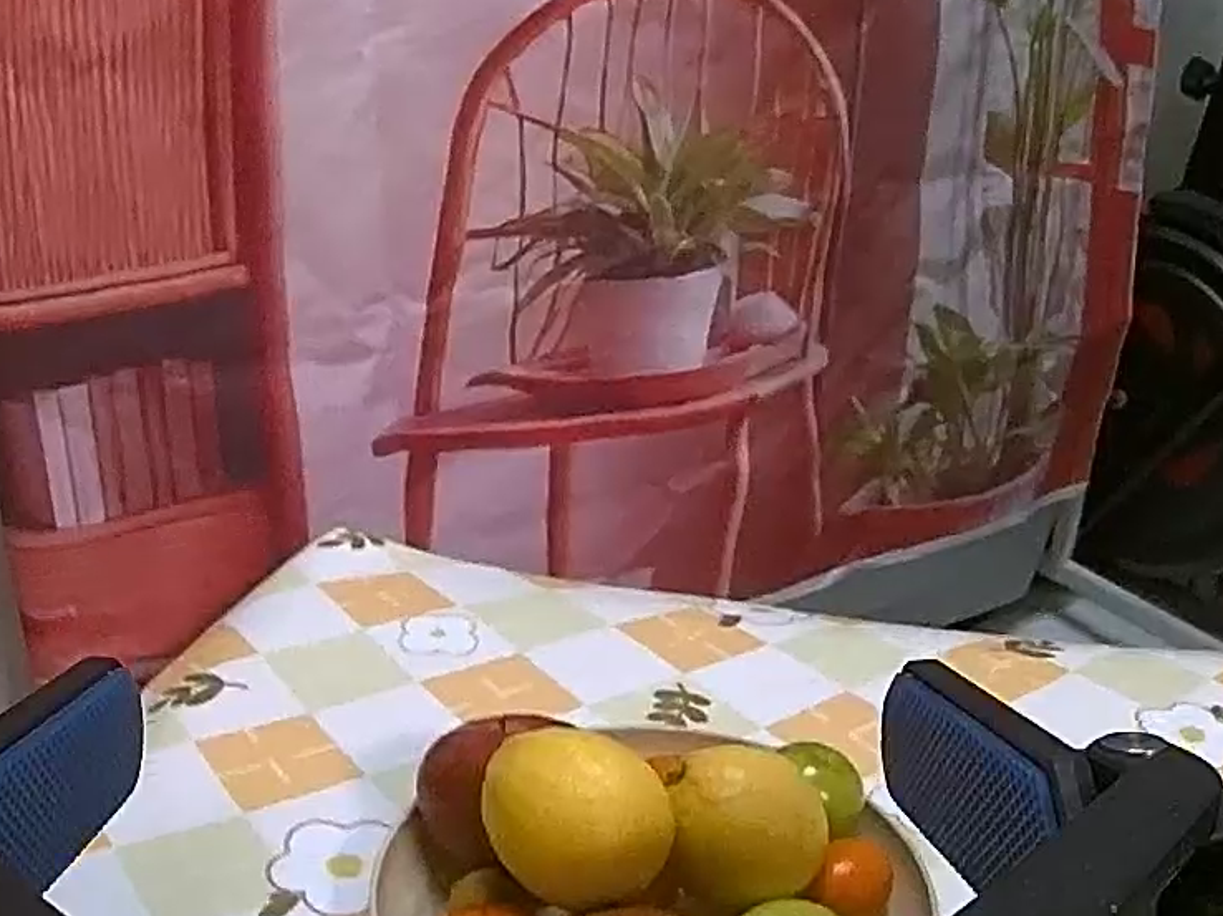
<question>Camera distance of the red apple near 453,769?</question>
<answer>~41.7 centimetres</answer>
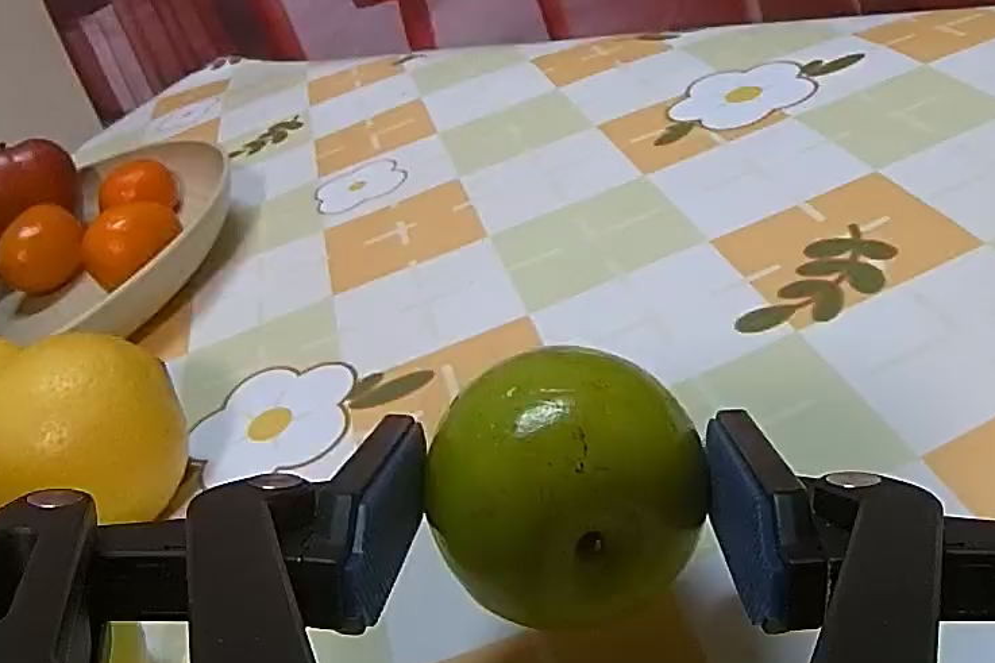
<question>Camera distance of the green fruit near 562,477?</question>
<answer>~13.0 centimetres</answer>
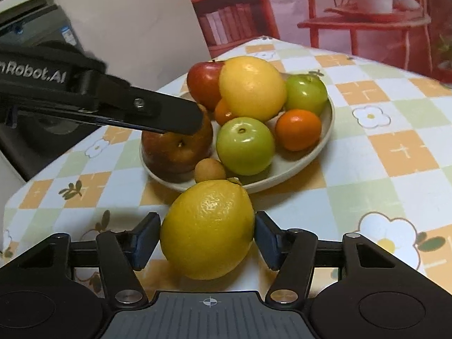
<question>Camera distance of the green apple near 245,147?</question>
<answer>~19.7 centimetres</answer>
